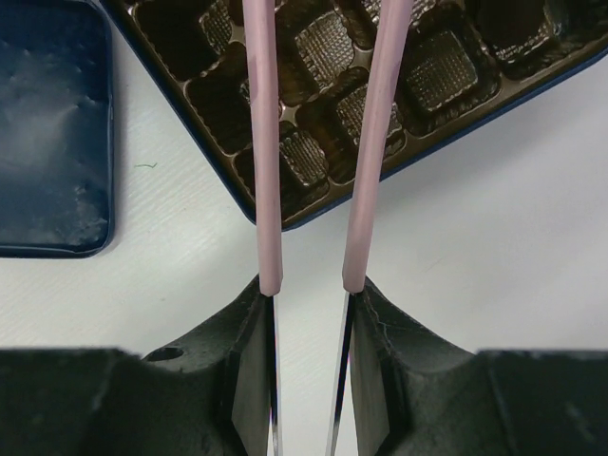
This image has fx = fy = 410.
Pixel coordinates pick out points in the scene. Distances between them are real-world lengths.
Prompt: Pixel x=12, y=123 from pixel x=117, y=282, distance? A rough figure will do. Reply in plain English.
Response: Close to 136 mm.

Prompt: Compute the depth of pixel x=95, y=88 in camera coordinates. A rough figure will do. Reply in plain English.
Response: Its depth is about 298 mm.

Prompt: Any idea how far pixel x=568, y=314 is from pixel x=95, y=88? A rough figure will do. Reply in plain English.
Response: My estimate is 425 mm.

